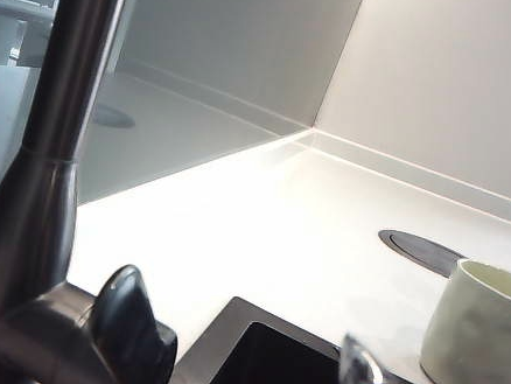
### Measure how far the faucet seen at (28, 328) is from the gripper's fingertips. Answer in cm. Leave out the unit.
12.8

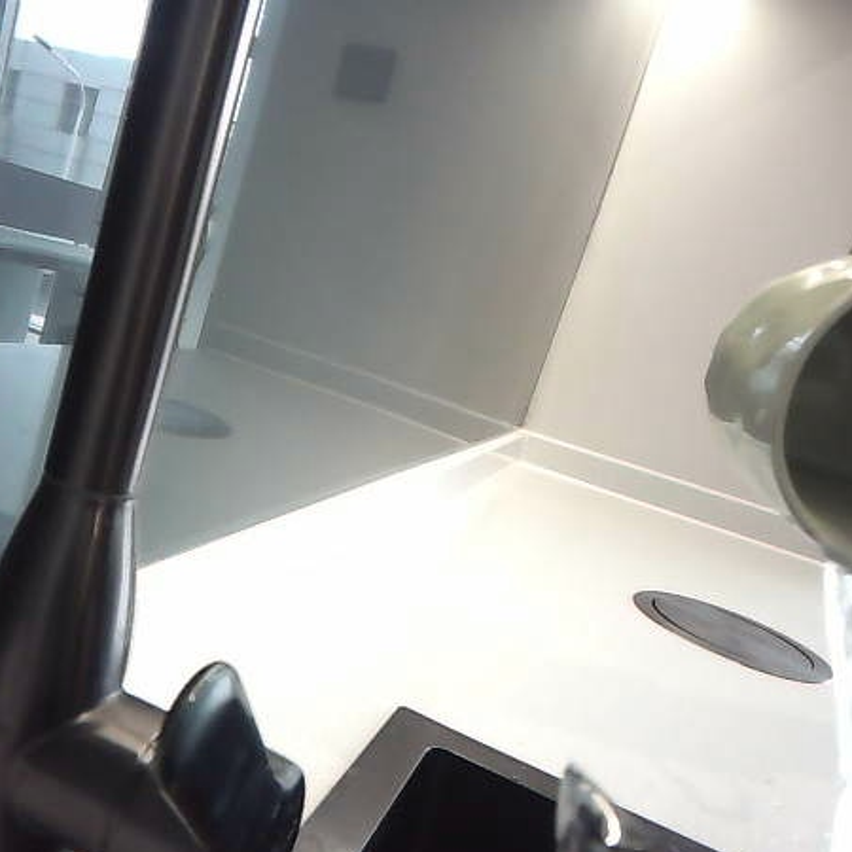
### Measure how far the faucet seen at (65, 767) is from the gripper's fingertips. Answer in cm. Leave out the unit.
12.9

